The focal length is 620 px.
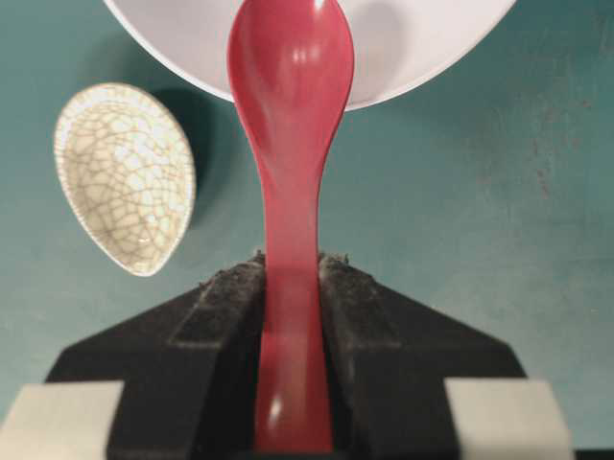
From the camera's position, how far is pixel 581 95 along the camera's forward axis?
250 mm

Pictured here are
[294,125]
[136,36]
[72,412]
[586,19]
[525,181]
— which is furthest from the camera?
[525,181]

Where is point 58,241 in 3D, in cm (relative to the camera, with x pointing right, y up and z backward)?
(-12.8, -0.2, -32.4)

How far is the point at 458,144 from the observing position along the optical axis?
26.7 cm

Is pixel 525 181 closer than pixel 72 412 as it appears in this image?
No

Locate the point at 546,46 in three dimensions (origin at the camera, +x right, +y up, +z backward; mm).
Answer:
(96, 76, -245)

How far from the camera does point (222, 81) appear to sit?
0.684 feet

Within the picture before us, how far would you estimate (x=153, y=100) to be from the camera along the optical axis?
0.832 feet

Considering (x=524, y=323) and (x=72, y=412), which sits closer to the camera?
(x=72, y=412)

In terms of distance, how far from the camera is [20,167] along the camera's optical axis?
30.9 centimetres

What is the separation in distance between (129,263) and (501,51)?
0.617 ft

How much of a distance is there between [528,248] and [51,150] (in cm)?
23.0

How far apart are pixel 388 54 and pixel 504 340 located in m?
0.16

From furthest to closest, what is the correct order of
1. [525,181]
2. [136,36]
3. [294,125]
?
[525,181], [136,36], [294,125]

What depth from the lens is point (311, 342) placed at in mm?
145

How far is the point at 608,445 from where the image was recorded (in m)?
0.31

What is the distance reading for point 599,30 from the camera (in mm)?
240

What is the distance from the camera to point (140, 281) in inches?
12.78

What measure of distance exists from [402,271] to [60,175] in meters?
0.16

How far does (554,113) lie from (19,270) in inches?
10.90

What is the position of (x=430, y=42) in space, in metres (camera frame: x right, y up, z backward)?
(0.041, 0.063, -0.200)

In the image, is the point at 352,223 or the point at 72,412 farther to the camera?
the point at 352,223

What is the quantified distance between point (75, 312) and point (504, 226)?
228 millimetres
